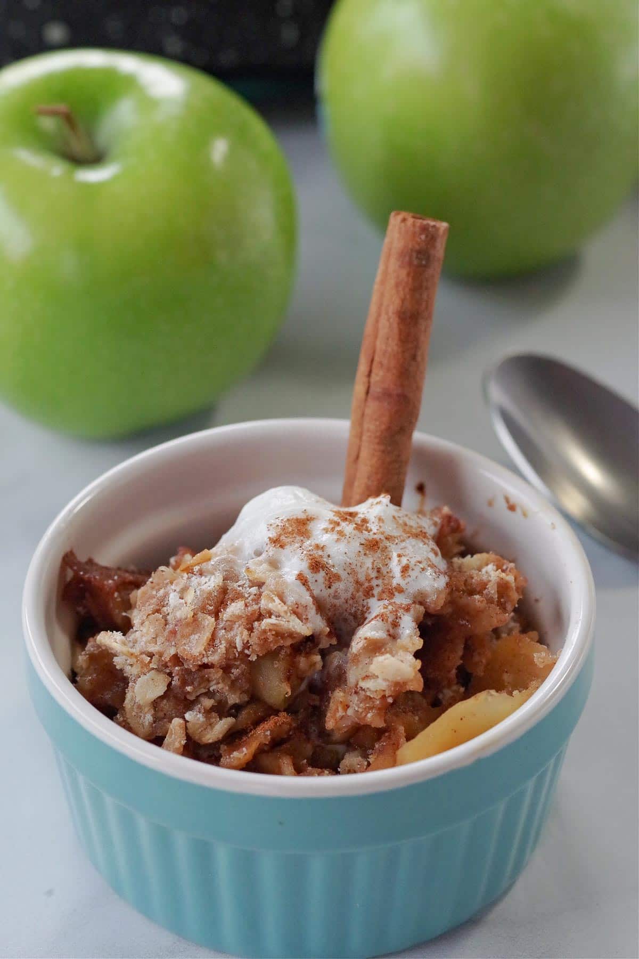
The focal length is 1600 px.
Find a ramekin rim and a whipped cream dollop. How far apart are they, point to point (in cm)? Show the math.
Ramekin rim: pixel (336, 781), depth: about 22.7 cm
Whipped cream dollop: pixel (347, 584), depth: about 25.6 cm
Offset in the image plane: about 2.6 cm
Depth offset = 25.6 - 22.7 = 2.9 cm
Straight-line distance = sqrt(offset in the image plane^2 + depth offset^2) = sqrt(2.6^2 + 2.9^2) = 3.9 cm
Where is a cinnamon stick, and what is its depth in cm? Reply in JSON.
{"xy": [394, 359], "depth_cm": 28.6}
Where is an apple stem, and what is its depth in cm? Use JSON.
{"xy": [72, 133], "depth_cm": 34.4}
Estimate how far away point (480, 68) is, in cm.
37.0
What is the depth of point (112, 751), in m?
0.23
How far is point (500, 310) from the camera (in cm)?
41.2
